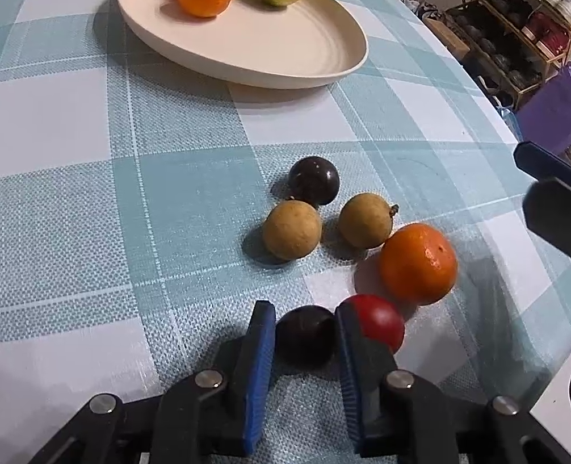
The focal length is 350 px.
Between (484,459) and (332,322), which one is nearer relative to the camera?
(484,459)

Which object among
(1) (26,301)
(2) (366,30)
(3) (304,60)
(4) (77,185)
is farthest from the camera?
(2) (366,30)

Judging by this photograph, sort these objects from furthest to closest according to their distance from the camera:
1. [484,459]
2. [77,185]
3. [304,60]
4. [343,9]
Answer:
[343,9]
[304,60]
[77,185]
[484,459]

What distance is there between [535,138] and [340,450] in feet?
5.244

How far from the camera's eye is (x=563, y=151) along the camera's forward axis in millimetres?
1210

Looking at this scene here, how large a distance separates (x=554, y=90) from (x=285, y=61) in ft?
4.821

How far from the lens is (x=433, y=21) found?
1.366 m

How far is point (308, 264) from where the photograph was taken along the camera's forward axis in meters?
0.162

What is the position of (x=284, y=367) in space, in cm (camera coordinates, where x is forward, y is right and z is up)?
(13.6, -0.1, -5.5)

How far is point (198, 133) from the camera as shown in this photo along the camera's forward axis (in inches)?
6.89

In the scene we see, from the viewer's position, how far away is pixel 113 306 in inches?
4.79

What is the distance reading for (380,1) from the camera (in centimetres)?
39.9

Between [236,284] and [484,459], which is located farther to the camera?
[236,284]

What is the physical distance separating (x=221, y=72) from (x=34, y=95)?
110 millimetres

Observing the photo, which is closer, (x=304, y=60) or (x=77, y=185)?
(x=77, y=185)

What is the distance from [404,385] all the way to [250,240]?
10.0 centimetres

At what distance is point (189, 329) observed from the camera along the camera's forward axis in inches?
5.09

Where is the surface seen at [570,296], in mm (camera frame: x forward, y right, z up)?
(249, 272, -65)

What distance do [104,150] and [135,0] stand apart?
13.7cm

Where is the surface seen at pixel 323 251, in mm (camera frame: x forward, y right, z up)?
(169, 18, -10)

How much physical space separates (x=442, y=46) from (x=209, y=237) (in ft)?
1.444

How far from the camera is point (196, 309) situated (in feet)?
0.440

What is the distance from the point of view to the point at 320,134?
20.9cm
